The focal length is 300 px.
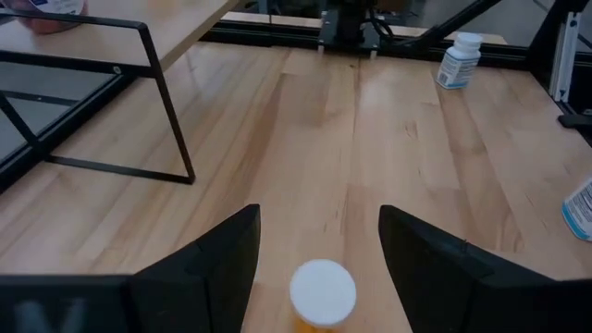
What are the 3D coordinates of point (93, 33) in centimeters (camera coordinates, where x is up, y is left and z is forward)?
(13.6, 20.6, 29.8)

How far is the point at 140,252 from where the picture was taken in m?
0.29

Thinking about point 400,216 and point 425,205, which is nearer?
point 400,216

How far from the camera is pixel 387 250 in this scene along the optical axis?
0.10 m

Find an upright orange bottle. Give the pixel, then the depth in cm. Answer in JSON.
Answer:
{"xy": [322, 291], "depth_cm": 20.0}

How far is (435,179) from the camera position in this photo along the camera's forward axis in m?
0.37

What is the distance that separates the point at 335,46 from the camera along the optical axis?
0.61m

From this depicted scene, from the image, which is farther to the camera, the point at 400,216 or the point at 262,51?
the point at 262,51

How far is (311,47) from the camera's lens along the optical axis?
24.89 inches

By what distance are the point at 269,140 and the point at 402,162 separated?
0.18 m

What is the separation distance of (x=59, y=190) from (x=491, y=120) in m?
0.60

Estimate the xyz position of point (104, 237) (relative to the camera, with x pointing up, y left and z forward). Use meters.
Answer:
(-0.069, 0.195, 0.299)

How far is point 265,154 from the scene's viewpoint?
0.40 metres

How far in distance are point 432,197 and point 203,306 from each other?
0.34 meters

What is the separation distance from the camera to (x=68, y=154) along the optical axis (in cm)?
38.5

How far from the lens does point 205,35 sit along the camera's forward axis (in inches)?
25.36

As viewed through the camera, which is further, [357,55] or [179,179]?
[357,55]

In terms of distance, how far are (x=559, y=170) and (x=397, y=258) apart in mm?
429
